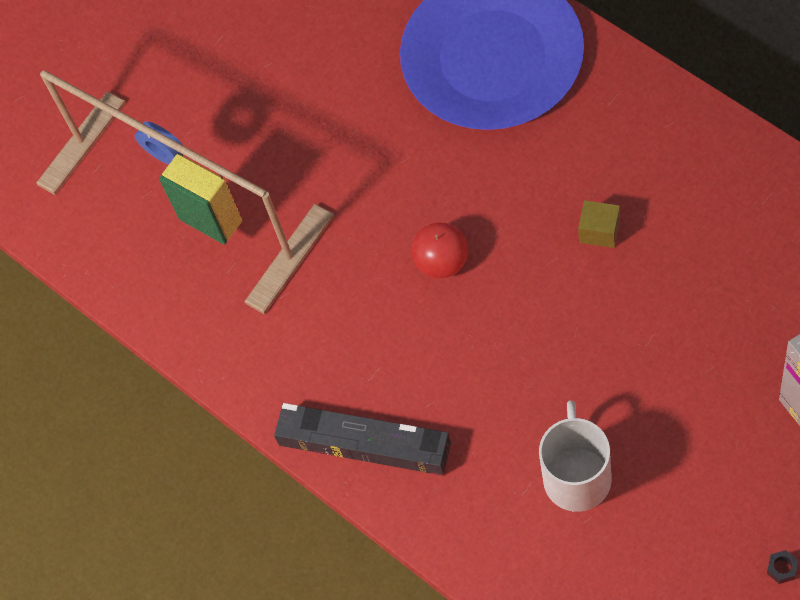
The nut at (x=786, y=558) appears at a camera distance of 7.5 feet.
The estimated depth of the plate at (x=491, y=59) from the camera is 8.6 feet.
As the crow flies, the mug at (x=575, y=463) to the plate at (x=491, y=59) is 1.9 feet.
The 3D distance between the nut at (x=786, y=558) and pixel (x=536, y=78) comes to 2.4 feet.
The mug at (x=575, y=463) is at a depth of 7.8 feet.
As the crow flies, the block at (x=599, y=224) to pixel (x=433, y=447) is 1.2 feet.
